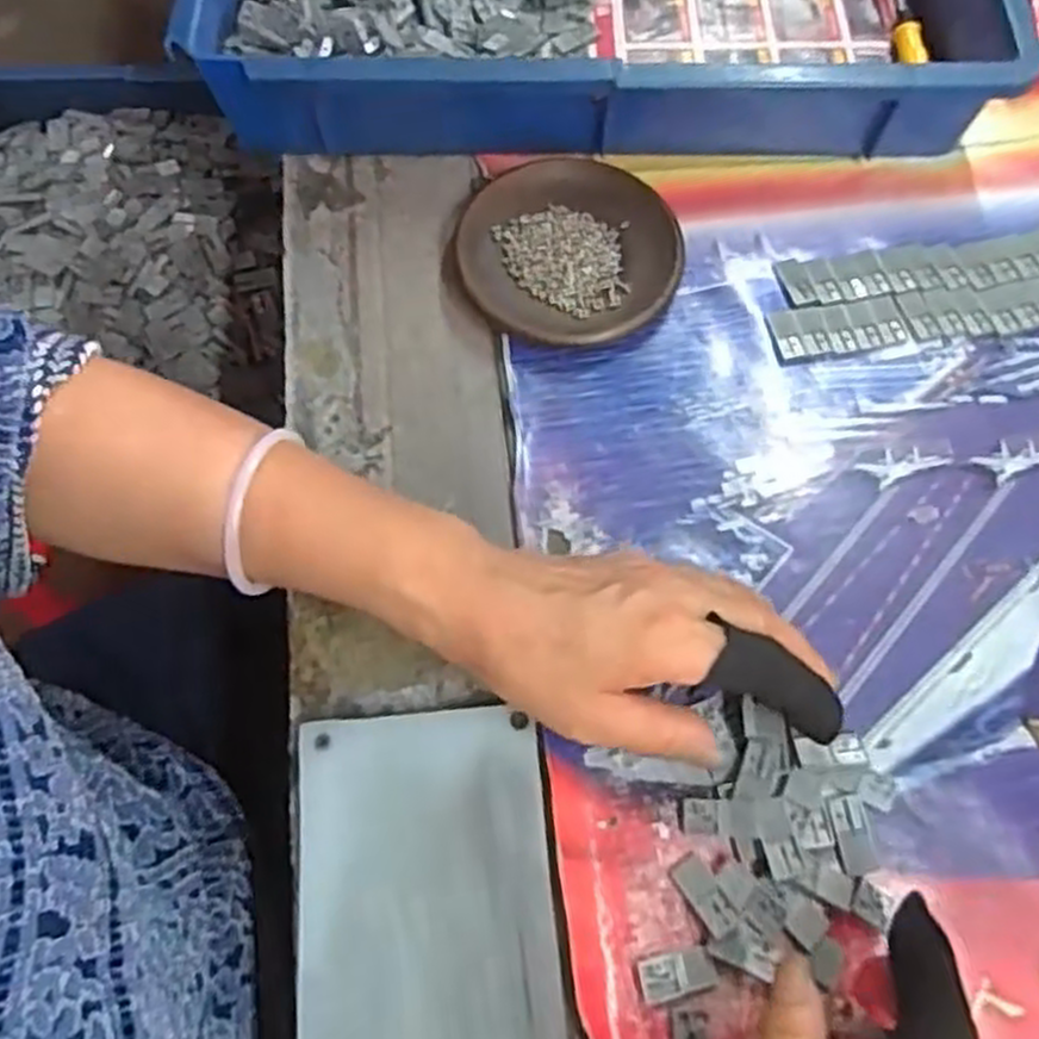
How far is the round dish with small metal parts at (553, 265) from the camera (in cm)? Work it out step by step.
Opposite edges: (450, 252), (684, 252)
Physical span ≈ 12.1 cm
Span in pixels = 684 - 450 = 234 px
Focal length ≈ 930 px
Distance = focal length · physical span / span in pixels = 930 · 12.1 / 234 = 48.1 cm
